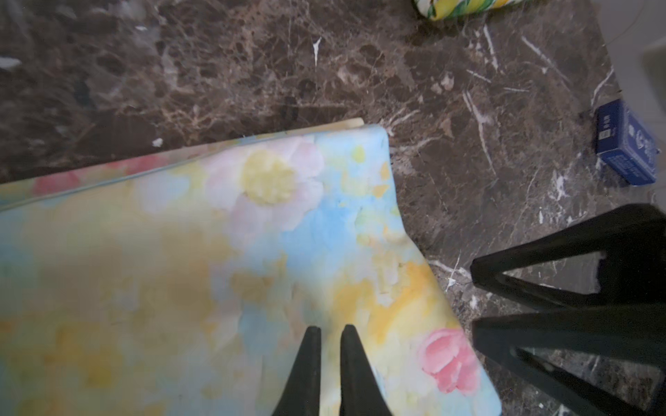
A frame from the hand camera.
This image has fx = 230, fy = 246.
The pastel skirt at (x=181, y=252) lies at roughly 9.5 centimeters from the camera.
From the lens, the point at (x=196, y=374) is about 9.5 centimeters away.
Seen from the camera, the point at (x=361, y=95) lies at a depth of 15.4 centimeters.
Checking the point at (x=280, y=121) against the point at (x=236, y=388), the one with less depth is the point at (x=236, y=388).
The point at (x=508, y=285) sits 13.9 centimeters from the camera.
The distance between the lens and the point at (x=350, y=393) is 6.4 centimeters.
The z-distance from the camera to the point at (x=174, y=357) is 9.3 centimeters.
